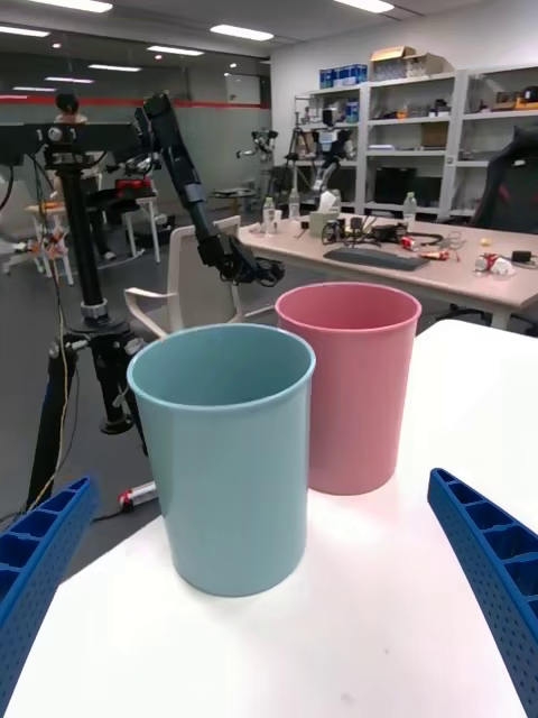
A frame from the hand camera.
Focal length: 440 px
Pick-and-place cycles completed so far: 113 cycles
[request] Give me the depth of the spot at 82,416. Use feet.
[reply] Close to 7.5 feet.
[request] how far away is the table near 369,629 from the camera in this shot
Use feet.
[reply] I'd say 1.3 feet.
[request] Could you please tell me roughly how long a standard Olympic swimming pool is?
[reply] A standard Olympic swimming pool is 50 metres long.
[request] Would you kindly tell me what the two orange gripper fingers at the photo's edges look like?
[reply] They're actually blue, with open slots.
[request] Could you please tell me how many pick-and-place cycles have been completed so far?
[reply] So far, 113 cycles have been completed.
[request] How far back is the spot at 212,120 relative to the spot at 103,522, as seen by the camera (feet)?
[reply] Around 18.8 feet, I think.
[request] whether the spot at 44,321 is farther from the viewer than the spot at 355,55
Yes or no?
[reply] no
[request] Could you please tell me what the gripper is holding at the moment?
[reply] Nothing at all.
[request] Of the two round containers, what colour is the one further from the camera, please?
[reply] The container further back is pink.
